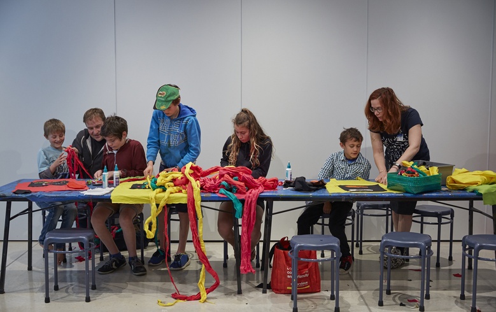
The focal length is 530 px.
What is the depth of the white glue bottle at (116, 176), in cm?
444.5
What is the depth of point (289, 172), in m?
4.453
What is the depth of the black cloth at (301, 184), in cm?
423.0
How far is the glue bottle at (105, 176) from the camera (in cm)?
433.6
